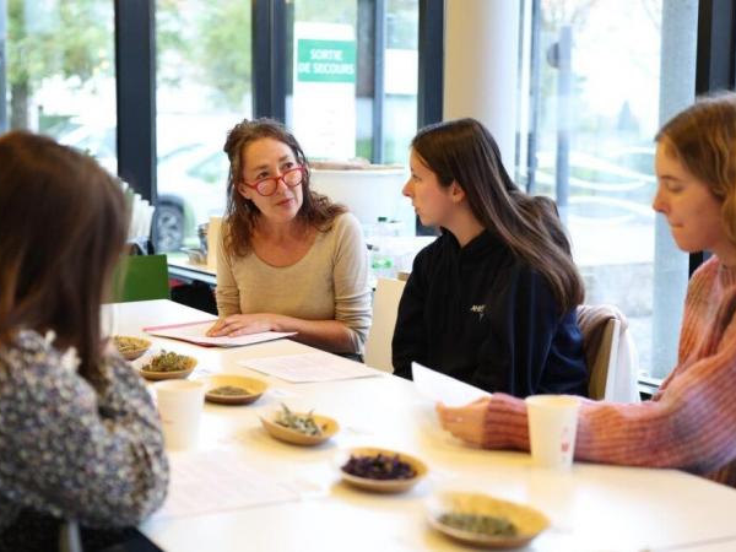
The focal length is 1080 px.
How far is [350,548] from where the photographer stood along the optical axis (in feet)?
4.57

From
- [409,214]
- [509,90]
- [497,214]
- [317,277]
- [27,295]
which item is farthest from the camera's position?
[409,214]

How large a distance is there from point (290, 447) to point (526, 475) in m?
0.41

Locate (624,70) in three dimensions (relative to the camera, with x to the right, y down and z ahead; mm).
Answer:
(979, -783, 4130)

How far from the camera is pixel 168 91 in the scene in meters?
5.57

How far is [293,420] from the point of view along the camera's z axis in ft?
6.21

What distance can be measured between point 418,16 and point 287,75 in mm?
1142

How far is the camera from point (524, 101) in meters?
4.61

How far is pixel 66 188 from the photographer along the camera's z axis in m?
1.36

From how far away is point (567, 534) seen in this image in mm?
1451

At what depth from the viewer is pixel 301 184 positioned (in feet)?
10.3

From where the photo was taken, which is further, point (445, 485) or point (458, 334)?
point (458, 334)

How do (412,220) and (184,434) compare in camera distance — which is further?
(412,220)

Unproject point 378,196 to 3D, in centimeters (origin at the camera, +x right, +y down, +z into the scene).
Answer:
(4, -30, 418)

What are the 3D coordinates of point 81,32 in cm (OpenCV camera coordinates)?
(-141, -120, 536)

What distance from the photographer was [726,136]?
1741mm

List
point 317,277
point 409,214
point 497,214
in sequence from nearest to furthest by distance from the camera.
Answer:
1. point 497,214
2. point 317,277
3. point 409,214

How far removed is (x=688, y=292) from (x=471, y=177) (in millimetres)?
701

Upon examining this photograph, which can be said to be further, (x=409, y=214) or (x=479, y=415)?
(x=409, y=214)

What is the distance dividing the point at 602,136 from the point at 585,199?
0.27 metres

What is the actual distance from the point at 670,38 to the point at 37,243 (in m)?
2.91

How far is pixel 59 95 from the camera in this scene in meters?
5.41

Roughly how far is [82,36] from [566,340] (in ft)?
12.1
